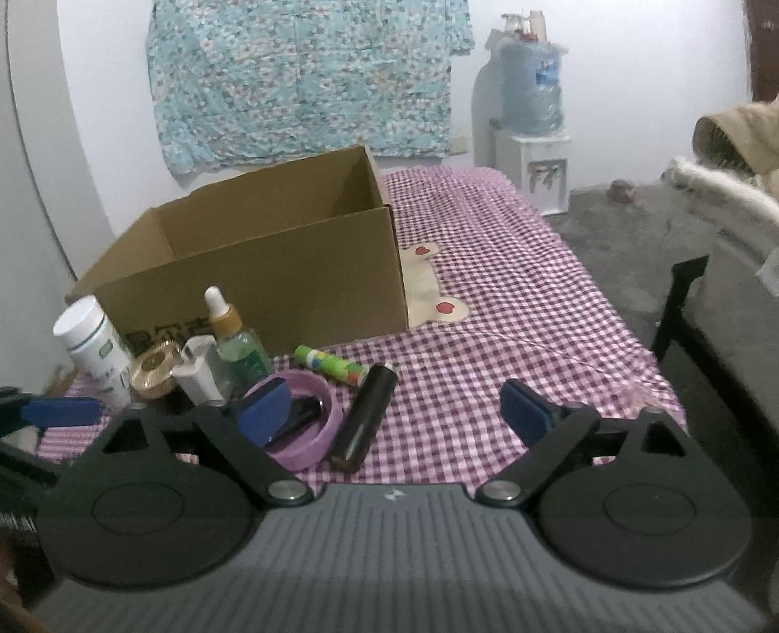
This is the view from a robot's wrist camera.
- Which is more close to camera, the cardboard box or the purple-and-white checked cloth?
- The cardboard box.
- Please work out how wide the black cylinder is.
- About 0.025 m.
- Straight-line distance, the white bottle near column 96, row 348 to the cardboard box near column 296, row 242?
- About 0.212 m.
